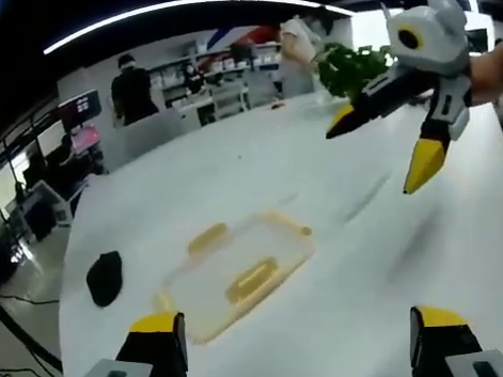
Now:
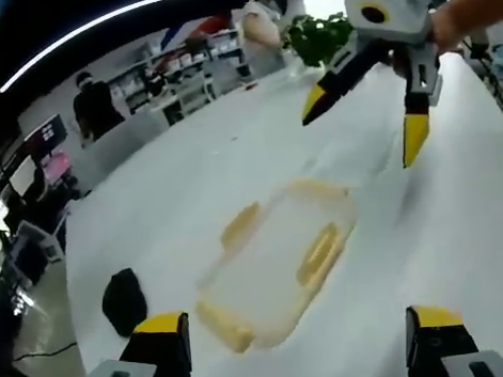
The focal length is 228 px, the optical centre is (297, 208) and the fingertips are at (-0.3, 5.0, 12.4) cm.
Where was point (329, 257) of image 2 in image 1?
[265, 286]
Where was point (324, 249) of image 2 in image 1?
[257, 278]
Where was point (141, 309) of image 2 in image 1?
[117, 287]
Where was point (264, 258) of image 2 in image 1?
[216, 274]
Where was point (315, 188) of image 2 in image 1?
[281, 222]
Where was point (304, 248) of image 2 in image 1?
[239, 273]
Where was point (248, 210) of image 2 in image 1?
[214, 230]
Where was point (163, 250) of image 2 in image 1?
[149, 244]
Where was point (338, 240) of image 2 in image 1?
[275, 274]
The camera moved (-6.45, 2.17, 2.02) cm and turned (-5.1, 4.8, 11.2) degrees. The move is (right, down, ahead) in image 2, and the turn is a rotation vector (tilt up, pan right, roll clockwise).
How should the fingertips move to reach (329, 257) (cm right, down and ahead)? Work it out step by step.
Match in image 1: (265, 286)
Lens distortion: small
Without the rotation = (265, 286) rotated by (5.1, -4.8, -11.2) degrees = (260, 271)
Disparity in x = 260 - 329 = -69 px
Pixels from centre = 260 - 297 = -37 px
Depth = (focal length × move right - pixels from centre × move ahead) / disparity = (228 × (-6.45) - (-37) × 2.02) / (-69) = (-1470.6 - (-74.74)) / (-69) = -1395.86 / (-69) = 20.2 cm
Right of the camera ≈ 3.0 cm
Down from the camera ≈ 4.5 cm
Offset = (right, down, depth) - fingertips = (3.0, 4.5, 20.2) - (-0.3, 5.0, 12.4) = (3.3, -0.5, 7.8) cm
Is that point where the fingertips would close? no
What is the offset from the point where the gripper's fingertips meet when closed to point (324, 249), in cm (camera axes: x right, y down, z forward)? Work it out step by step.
Match in image 1: (257, 278)
Lens distortion: small
Without the rotation = (257, 278) rotated by (5.1, -4.8, -11.2) degrees = (251, 266)
Disparity in x = 251 - 324 = -73 px
Pixels from centre = 251 - 297 = -46 px
Depth = (focal length × move right - pixels from centre × move ahead) / disparity = (228 × (-6.45) - (-46) × 2.02) / (-73) = (-1470.6 - (-92.92)) / (-73) = -1377.68 / (-73) = 18.9 cm
Right of the camera = (x - centre x) × depth / focal length = (324 - 297) × 18.9 / 228 = 2.2 cm
Down from the camera = (y - centre y) × depth / focal length = (249 - 208) × 18.9 / 228 = 3.4 cm
Offset = (right, down, depth) - fingertips = (2.2, 3.4, 18.9) - (-0.3, 5.0, 12.4) = (2.5, -1.6, 6.5) cm
Is that point where the fingertips would close? no
